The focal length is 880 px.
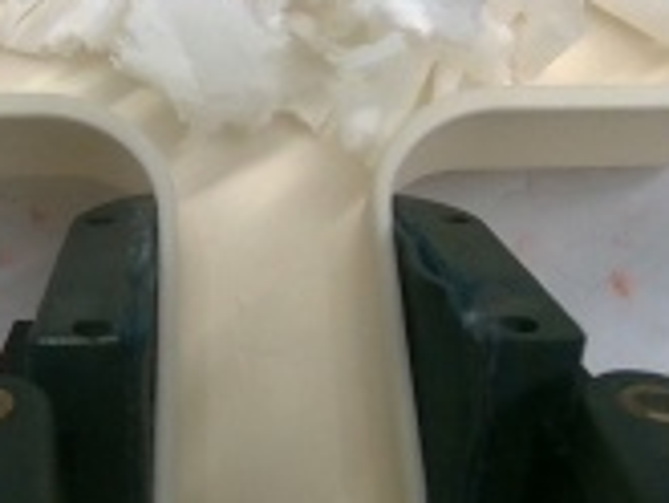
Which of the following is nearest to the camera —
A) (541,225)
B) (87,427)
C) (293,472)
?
(87,427)

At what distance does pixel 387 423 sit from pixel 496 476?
0.02 meters

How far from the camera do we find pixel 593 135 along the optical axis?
10.7cm

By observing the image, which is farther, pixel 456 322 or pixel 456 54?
pixel 456 54

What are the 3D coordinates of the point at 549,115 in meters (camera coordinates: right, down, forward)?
(0.023, -0.014, 0.101)

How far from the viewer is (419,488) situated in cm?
8.6

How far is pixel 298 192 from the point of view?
10.4 cm

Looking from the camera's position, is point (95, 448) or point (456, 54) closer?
point (95, 448)

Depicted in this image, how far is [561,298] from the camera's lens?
13.2 centimetres

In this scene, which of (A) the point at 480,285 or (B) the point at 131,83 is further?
(B) the point at 131,83

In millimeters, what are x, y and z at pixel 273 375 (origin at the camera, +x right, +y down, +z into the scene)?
(-7, 14, 96)

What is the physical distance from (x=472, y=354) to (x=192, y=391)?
0.03m

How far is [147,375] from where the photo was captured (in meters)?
0.08

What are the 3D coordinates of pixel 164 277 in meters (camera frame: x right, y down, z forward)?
(-0.018, 0.003, 0.089)

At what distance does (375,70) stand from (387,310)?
2.9cm

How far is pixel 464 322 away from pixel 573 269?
0.06 metres

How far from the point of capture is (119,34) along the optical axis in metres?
0.10

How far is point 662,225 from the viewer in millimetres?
138

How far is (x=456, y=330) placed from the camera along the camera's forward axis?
79 mm

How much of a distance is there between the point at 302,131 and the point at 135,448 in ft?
0.15

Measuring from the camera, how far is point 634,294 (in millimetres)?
134

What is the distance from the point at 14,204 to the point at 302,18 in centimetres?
5.1

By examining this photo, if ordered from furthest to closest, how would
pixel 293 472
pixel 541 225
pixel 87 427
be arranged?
pixel 541 225 → pixel 293 472 → pixel 87 427
